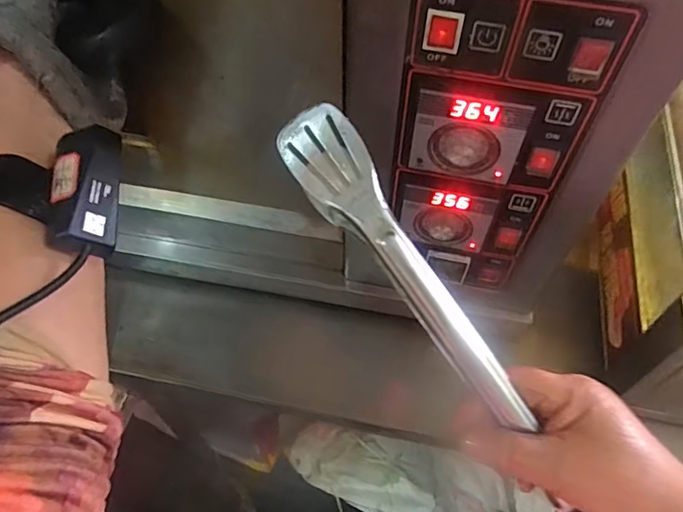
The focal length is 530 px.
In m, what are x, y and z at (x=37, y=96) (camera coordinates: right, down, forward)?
(-0.195, -0.102, 0.339)

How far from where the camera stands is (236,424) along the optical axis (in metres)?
1.19

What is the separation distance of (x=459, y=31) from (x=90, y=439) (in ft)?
1.13

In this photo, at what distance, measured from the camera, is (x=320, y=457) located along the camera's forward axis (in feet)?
3.55

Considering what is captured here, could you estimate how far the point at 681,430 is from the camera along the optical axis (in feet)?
2.09

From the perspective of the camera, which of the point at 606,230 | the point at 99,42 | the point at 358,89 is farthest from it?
the point at 606,230

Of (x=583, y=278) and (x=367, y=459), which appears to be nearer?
(x=583, y=278)

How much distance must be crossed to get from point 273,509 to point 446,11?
1159 millimetres

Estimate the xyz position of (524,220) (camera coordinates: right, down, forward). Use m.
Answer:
(0.181, -0.035, 0.524)

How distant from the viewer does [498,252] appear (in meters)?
0.57

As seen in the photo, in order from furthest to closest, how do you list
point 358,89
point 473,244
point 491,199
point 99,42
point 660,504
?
point 473,244, point 491,199, point 358,89, point 99,42, point 660,504

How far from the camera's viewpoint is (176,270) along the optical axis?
777 millimetres

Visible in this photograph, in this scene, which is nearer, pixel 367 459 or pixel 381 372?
pixel 381 372

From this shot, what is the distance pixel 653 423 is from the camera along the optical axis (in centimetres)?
64.1

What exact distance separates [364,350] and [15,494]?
0.63 m

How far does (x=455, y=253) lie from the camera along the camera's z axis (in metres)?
0.59

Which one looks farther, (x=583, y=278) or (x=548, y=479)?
(x=583, y=278)

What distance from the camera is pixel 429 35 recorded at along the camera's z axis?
383mm

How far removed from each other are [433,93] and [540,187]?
0.14 metres

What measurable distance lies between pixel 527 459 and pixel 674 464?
0.231ft

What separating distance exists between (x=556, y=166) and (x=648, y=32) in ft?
0.43

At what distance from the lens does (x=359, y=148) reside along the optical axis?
1.027 feet

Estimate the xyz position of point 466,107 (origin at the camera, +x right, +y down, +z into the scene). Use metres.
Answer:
(0.100, -0.118, 0.423)
